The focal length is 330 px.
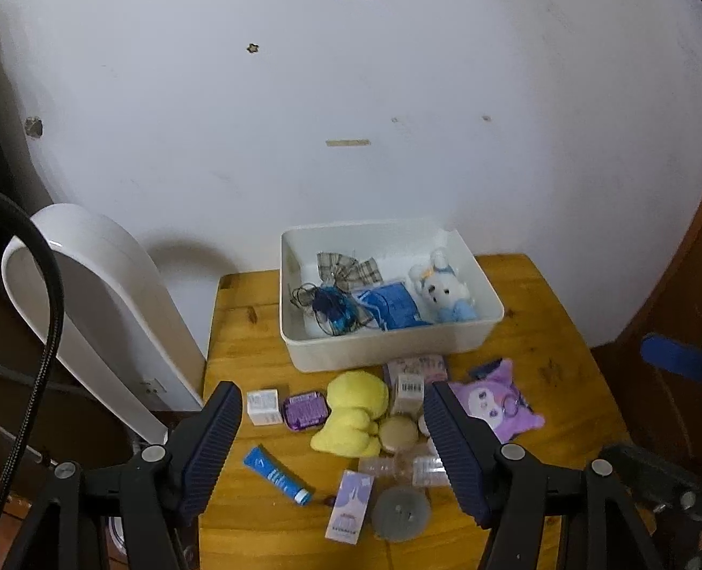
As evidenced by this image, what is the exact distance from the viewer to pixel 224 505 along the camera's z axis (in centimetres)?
29.3

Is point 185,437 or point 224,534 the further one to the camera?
point 224,534

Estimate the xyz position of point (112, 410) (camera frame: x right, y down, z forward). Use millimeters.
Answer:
(-431, 224, 453)

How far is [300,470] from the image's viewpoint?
334mm

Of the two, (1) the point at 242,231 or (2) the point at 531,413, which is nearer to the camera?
(2) the point at 531,413

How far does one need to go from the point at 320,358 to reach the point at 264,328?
124 millimetres

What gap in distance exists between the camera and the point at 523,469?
64mm

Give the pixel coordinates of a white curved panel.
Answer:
[115, 292]

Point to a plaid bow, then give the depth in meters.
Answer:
(348, 268), 0.546 meters

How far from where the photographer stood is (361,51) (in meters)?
0.350

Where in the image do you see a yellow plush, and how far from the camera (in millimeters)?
(356,415), 333 millimeters

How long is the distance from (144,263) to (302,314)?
24.9 cm

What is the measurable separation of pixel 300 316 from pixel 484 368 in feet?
0.892

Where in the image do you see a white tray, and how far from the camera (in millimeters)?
(383, 351), 412 millimeters

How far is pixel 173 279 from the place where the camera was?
55.0 centimetres

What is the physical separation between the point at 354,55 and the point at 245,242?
1.113ft

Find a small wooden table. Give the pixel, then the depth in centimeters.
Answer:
(275, 560), 25.3 centimeters

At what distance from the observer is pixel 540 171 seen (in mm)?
502

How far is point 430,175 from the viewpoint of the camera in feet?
1.614

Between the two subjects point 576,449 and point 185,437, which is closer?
point 185,437

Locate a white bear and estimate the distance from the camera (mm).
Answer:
[444, 292], 471 mm

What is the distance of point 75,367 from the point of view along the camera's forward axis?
368 mm

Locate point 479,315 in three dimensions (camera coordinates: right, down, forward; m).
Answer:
(0.188, 0.043, 0.459)
